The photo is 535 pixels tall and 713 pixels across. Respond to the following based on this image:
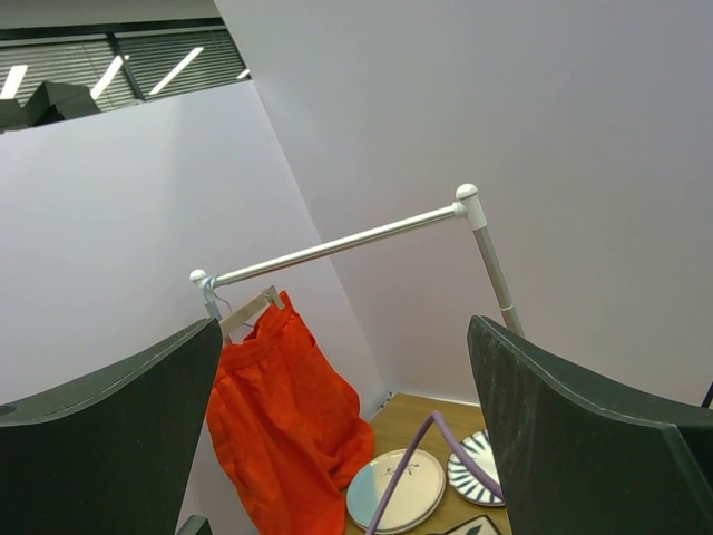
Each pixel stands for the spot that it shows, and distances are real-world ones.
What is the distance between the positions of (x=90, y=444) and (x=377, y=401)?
4.110ft

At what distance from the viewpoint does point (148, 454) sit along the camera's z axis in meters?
0.10

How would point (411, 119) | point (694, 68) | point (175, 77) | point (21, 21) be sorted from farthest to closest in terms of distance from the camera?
point (175, 77)
point (21, 21)
point (411, 119)
point (694, 68)

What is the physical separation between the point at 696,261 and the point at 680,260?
2.1 cm

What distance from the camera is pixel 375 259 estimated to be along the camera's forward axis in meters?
1.10

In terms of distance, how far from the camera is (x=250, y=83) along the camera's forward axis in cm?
109.6

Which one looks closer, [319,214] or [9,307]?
[9,307]

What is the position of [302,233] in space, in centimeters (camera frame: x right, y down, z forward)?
(-15.1, -9.6, 116.2)

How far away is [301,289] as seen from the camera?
1.14 m

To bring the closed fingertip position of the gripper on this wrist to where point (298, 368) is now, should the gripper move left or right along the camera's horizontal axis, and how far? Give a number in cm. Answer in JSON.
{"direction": "left", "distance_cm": 12.3}

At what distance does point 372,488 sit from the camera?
919 mm

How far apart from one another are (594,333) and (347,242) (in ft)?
1.63

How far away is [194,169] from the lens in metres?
0.97

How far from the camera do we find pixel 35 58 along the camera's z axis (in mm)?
2554

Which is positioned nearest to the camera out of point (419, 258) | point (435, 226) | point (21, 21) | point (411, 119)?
point (411, 119)

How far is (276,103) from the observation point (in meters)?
1.09

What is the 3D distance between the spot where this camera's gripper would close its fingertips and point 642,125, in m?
0.66

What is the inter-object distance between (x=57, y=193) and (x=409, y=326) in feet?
2.66

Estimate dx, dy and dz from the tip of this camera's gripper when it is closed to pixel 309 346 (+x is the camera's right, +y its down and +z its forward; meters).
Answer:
(-0.104, 0.146, 0.806)

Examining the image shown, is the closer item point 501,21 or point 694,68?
point 694,68

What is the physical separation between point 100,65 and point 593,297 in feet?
10.50

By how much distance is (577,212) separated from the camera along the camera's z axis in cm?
73.4

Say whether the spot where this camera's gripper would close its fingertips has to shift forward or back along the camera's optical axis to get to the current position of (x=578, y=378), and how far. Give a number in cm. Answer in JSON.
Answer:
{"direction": "back", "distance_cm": 6.0}

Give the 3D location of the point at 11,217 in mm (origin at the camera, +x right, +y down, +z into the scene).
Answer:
(-594, -89, 737)

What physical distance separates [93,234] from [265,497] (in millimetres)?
577

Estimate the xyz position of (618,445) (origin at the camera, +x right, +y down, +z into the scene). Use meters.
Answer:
(0.038, 0.025, 0.063)

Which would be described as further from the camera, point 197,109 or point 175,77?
point 175,77
